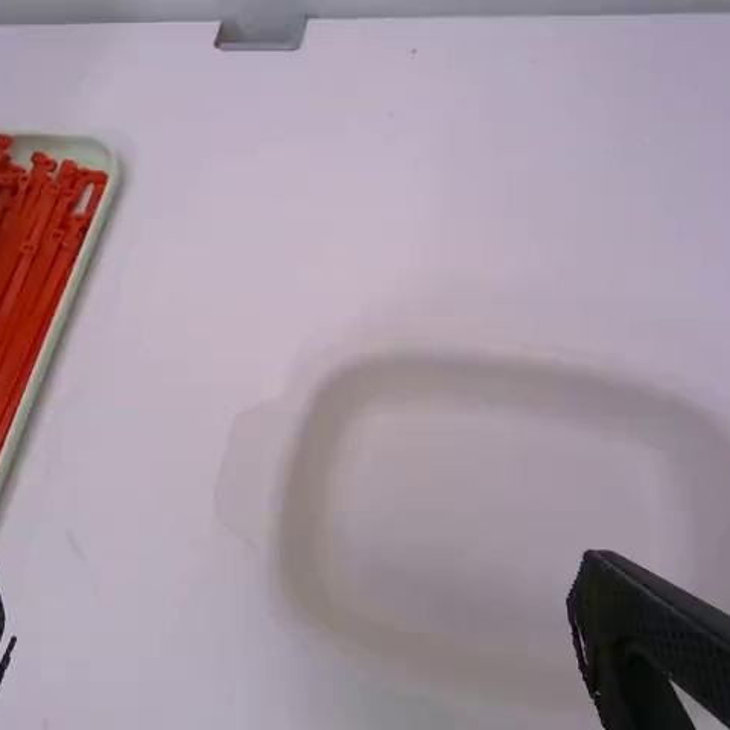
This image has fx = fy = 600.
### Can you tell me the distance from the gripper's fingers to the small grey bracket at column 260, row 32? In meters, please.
0.438 meters, roughly.

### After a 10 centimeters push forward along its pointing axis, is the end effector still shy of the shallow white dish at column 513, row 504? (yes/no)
yes

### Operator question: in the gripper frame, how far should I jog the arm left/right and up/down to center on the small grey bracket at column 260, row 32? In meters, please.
Shift 0.021 meters left and 0.107 meters up.

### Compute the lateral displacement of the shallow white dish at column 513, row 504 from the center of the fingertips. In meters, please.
0.103 meters right, more or less.

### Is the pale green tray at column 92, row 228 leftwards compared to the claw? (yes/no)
yes

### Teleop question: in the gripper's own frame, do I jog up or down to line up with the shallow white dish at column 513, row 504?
The gripper should go down.

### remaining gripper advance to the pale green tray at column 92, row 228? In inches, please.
11.8 inches from the fingertips.

